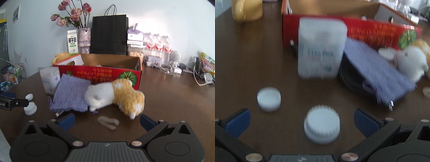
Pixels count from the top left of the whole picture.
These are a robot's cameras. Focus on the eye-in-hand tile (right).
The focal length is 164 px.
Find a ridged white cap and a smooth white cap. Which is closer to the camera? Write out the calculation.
Ridged white cap: pixel (321, 127), depth ≈ 15.9 cm
Smooth white cap: pixel (269, 99), depth ≈ 19.9 cm
Comparison: 15.9 < 19.9
Answer: ridged white cap
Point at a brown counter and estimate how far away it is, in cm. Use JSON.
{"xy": [216, 65], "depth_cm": 26.7}
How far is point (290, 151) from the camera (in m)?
0.156
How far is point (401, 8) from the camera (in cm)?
70.0
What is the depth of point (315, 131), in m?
0.156
